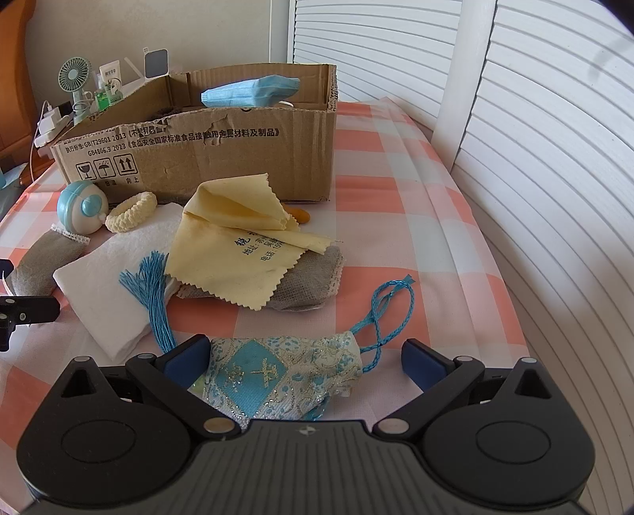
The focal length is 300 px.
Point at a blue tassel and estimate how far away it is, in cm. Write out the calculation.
Position in the image: (379, 304)
Opposite edges: (369, 312), (400, 332)
Size in pixels = √((400 − 369)² + (332 − 312)²) = 37 px
Actual size ≈ 2.1 cm
Depth = focal length × actual size / size in pixels = 300 × 2.1 / 37 = 17.0 cm
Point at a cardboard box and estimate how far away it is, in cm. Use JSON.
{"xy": [126, 152], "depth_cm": 18.2}
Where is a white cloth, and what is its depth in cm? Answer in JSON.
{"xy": [115, 319], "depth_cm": 14.4}
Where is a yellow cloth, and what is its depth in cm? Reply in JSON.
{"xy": [236, 240], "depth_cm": 17.6}
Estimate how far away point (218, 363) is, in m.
0.12
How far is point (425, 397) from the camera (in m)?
0.07
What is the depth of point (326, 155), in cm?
18.6
